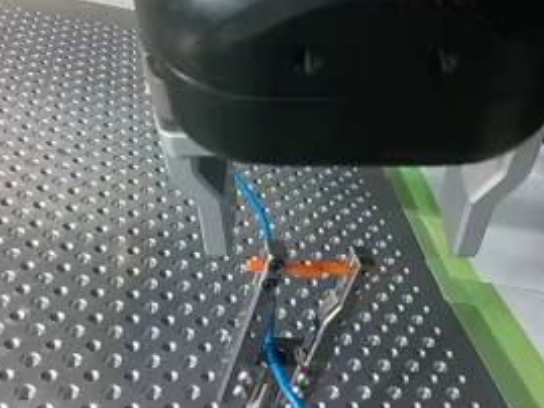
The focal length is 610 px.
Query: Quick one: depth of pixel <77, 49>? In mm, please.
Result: 628 mm.
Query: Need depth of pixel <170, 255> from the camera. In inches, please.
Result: The camera is 16.0 in from pixel <170, 255>.
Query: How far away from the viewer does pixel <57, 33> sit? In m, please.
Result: I'd estimate 0.649 m.
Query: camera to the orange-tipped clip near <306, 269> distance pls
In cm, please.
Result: That's 17.0 cm.
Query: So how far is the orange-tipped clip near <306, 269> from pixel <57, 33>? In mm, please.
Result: approx 566 mm
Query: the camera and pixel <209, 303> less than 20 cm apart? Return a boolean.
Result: false
